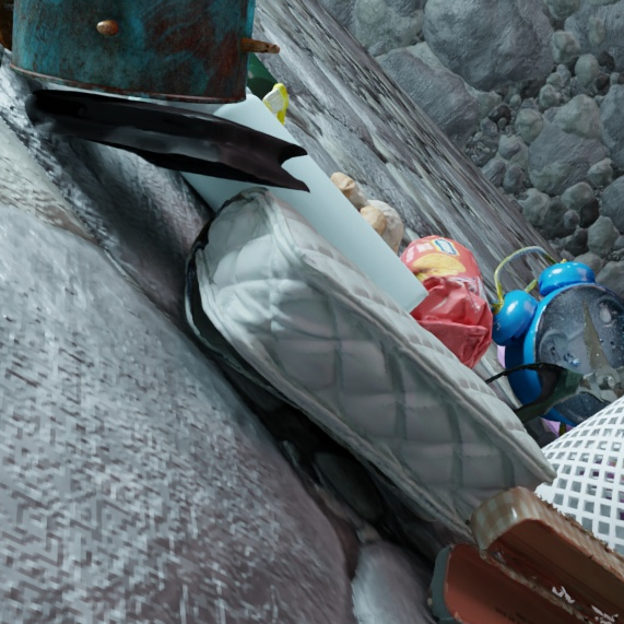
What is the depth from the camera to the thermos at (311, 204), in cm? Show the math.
Opposite edges: (224, 104), (405, 310)
True span across the line of sight: about 16.4 cm
Span in pixels = sqrt((405 - 224)^2 + (310 - 104)^2) = 274 px
Focal length: about 1000 px
Depth = focal length * true span / span in pixels = 1000 * 16.4 / 274 = 59.9 cm
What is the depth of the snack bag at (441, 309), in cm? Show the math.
Opposite edges: (432, 235), (469, 368)
True span across the line of sight: about 10.6 cm
Span in pixels = sqrt((469 - 432)^2 + (368 - 235)^2) = 138 px
Depth = focal length * true span / span in pixels = 1000 * 10.6 / 138 = 76.8 cm
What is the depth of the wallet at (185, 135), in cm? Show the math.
Opposite edges: (25, 105), (306, 155)
True span across the line of sight: about 13.9 cm
Span in pixels = sqrt((306 - 25)^2 + (155 - 105)^2) = 285 px
Depth = focal length * true span / span in pixels = 1000 * 13.9 / 285 = 48.8 cm
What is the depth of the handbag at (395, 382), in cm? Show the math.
Opposite edges: (224, 204), (542, 485)
True span across the line of sight: about 21.1 cm
Span in pixels = sqrt((542 - 224)^2 + (485 - 204)^2) = 424 px
Depth = focal length * true span / span in pixels = 1000 * 21.1 / 424 = 49.8 cm
